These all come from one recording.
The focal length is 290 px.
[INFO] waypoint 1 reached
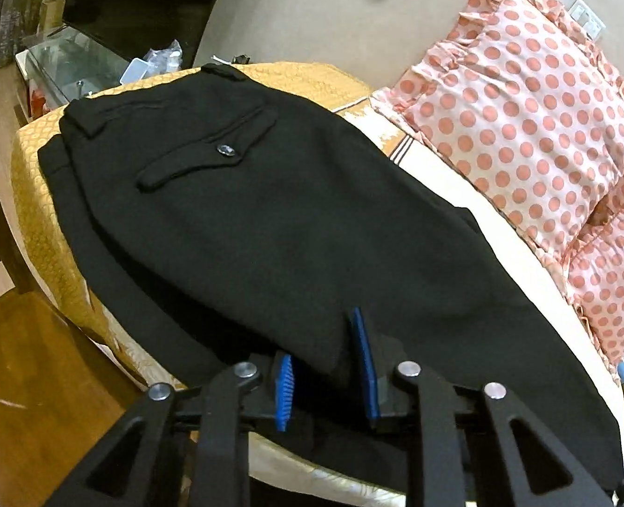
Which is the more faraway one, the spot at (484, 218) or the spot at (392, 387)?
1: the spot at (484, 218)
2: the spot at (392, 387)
1
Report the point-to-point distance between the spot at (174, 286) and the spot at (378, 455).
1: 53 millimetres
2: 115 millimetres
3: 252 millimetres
2
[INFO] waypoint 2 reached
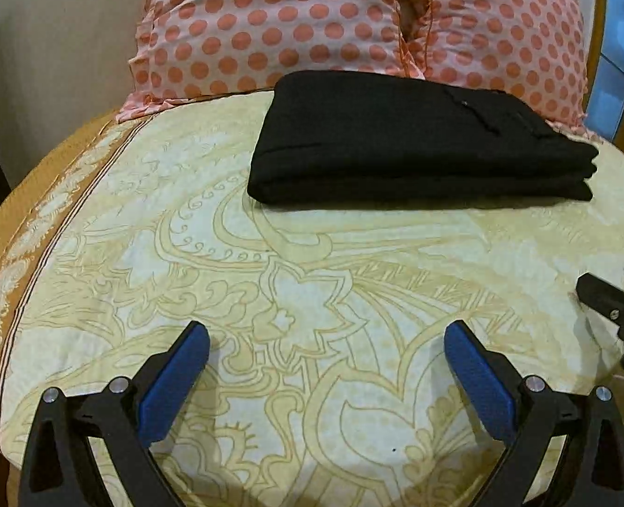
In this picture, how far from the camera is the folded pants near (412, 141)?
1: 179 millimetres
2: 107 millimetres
1
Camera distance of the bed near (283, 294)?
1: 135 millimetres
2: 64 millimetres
1
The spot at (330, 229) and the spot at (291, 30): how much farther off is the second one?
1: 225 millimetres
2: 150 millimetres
2
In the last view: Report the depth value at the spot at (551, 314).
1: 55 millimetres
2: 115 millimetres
2
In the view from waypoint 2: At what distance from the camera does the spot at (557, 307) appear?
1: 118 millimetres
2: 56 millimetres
1
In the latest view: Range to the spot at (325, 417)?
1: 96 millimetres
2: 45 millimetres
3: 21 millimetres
1
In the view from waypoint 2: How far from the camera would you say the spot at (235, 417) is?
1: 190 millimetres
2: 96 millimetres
2
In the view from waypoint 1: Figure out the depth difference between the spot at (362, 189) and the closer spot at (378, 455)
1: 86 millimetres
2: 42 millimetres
1
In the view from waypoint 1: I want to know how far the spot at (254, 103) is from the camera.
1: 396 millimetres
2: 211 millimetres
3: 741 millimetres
2
